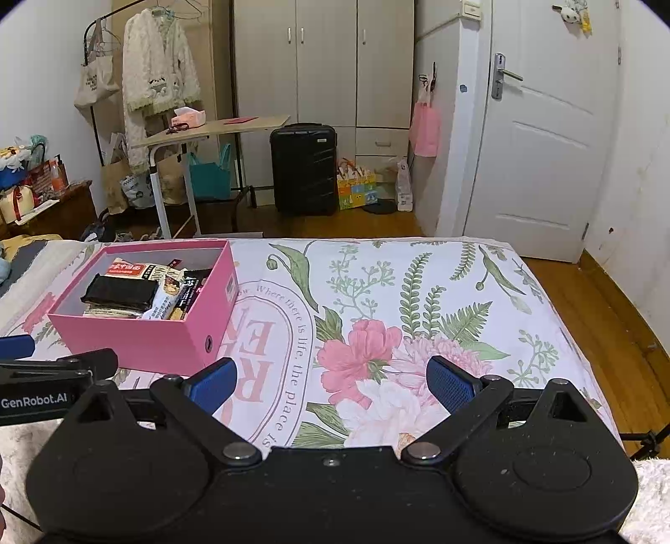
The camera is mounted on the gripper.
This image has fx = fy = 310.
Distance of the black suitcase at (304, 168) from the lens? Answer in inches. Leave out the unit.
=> 65.1
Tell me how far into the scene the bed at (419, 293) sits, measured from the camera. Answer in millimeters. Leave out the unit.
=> 549
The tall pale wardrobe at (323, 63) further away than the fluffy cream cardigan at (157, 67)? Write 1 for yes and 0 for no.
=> 1
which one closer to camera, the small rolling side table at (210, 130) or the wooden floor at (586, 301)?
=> small rolling side table
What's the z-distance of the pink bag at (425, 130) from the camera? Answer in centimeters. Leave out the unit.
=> 136.9
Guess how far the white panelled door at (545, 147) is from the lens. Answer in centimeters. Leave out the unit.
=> 114.1
